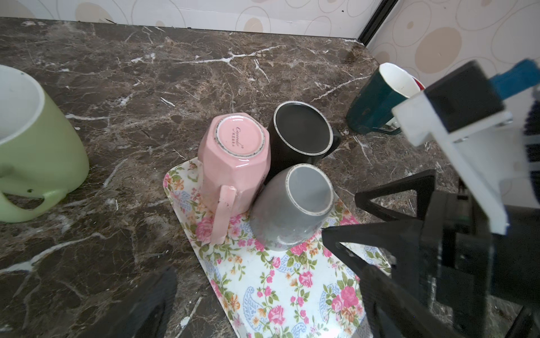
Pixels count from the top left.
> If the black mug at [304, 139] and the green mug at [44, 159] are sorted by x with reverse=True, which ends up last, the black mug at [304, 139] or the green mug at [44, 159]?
the green mug
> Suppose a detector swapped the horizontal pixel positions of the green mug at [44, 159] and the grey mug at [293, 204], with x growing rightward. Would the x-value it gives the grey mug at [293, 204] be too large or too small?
too small
